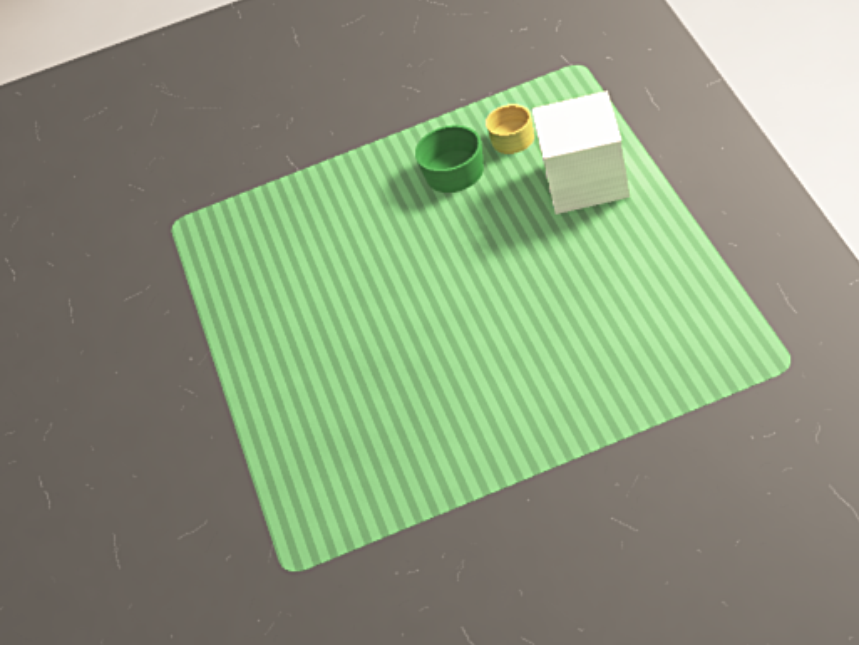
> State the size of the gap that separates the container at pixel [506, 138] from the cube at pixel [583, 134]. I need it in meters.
0.022 metres.
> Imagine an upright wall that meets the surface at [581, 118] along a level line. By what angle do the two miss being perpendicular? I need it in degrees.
0 degrees.
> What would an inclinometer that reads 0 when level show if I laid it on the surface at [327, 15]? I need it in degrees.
0 degrees.
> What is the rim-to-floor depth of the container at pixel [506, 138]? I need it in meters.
0.014 metres.
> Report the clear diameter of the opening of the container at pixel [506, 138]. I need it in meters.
0.030 metres.
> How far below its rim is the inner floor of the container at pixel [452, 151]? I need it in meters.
0.021 metres.
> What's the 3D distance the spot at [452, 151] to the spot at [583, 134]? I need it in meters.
0.125 metres.
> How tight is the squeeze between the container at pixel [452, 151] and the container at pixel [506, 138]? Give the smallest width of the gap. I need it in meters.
0.010 metres.
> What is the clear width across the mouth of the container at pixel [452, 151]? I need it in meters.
0.043 metres.
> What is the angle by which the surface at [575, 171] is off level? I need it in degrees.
90 degrees.
